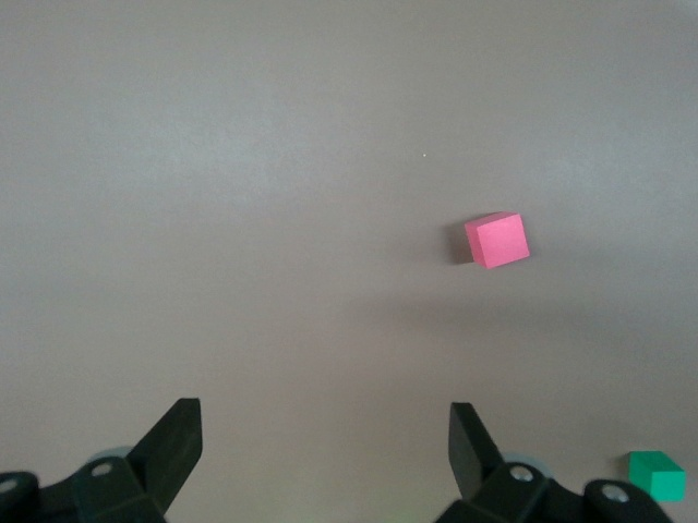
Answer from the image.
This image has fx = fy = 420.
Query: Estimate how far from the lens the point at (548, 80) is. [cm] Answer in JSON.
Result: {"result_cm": 57.8}
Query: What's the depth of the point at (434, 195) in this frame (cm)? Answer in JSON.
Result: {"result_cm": 60.5}
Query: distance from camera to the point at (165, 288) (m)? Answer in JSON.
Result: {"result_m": 0.630}
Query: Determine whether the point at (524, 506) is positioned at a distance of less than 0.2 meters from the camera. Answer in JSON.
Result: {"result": true}
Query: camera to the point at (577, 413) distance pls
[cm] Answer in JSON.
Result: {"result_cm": 66.1}
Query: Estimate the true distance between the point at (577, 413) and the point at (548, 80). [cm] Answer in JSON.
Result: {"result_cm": 50.3}
